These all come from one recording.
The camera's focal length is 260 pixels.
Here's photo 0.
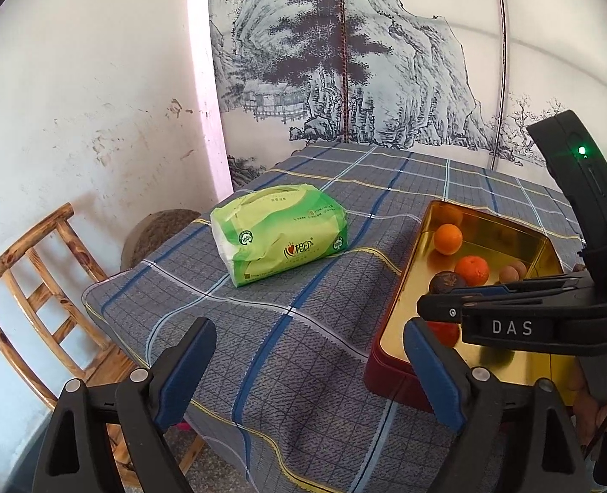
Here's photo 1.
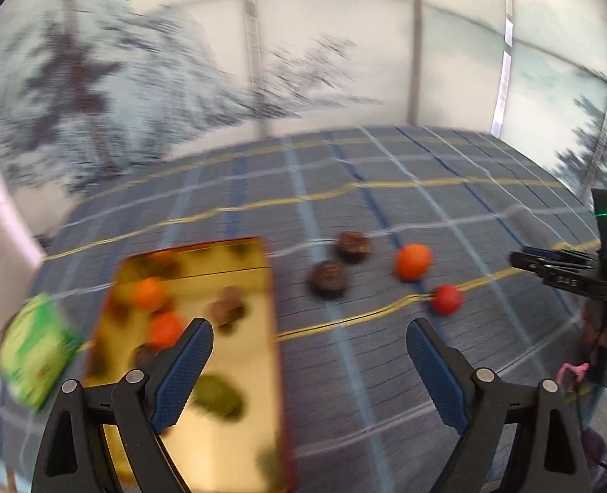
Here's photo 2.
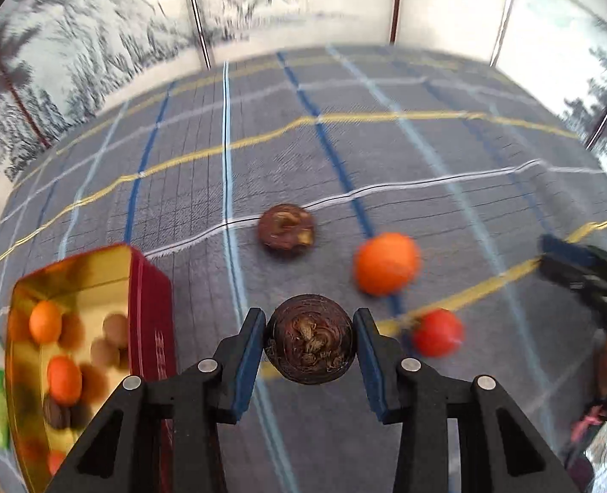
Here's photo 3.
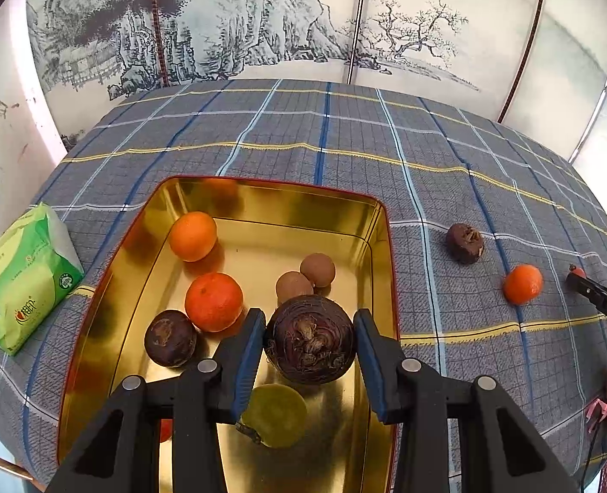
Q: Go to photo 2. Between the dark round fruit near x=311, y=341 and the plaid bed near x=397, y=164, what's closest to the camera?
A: The dark round fruit is closer to the camera.
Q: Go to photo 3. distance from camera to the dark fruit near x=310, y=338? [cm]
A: Depth: 10.0 centimeters.
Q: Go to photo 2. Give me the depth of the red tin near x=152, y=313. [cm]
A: About 14.1 centimeters from the camera.
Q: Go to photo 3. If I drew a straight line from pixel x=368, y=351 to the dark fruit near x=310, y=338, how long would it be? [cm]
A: approx 2.5 centimeters
